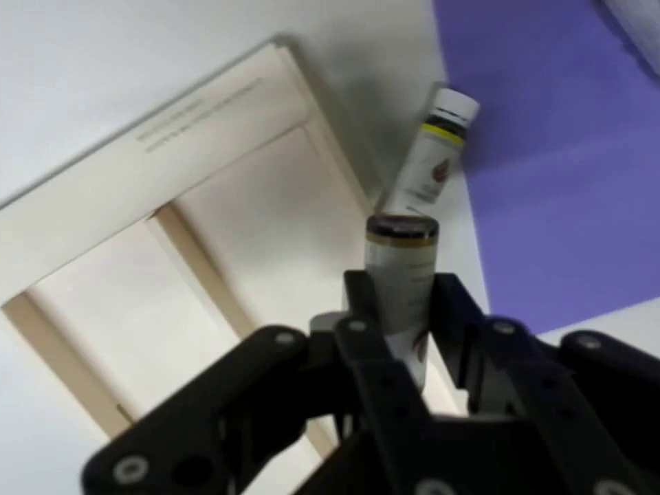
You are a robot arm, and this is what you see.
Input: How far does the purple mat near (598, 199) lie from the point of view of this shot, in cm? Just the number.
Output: 30.2
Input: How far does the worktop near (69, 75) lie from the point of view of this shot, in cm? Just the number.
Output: 23.5
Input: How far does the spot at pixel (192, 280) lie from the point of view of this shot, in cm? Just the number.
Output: 26.0
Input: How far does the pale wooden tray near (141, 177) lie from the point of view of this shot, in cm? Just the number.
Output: 22.6
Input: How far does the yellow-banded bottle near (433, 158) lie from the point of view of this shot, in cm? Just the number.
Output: 25.4
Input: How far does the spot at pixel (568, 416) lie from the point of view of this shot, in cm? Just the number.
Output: 9.0
